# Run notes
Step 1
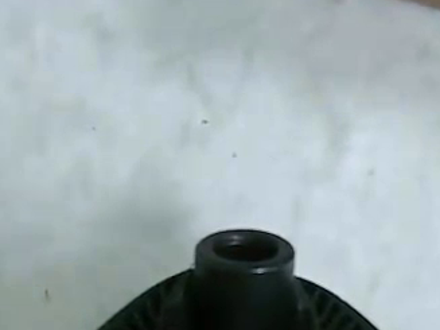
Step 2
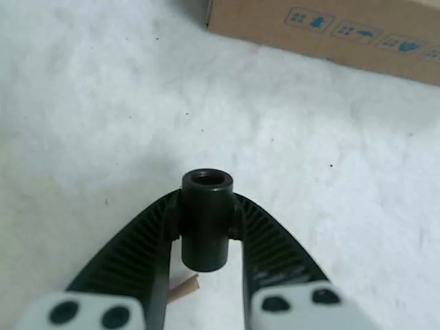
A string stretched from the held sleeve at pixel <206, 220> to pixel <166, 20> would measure 10.1 cm.
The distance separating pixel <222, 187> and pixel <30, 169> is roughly 8.4 cm.
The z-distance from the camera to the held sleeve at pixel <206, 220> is 11.3 cm.
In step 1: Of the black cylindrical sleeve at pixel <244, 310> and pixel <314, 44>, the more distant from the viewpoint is pixel <314, 44>.
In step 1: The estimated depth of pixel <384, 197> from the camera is 14.8 cm.
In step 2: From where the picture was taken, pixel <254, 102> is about 15.3 cm away.
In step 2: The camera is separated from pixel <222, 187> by 11.1 cm.
